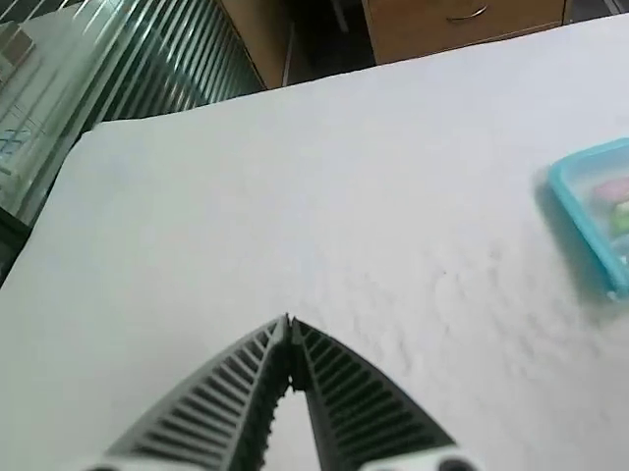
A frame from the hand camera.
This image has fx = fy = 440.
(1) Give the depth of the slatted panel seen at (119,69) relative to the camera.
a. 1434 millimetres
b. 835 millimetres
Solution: b. 835 millimetres
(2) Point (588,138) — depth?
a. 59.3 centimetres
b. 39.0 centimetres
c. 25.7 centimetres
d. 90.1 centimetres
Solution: b. 39.0 centimetres
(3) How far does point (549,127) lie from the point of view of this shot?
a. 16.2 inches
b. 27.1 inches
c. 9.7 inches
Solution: a. 16.2 inches
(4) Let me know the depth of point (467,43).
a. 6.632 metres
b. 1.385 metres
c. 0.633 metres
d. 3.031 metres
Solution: b. 1.385 metres
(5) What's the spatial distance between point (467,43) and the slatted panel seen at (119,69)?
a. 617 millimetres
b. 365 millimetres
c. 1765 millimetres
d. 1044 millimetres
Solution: d. 1044 millimetres
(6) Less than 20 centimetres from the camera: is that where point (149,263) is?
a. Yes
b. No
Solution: b. No
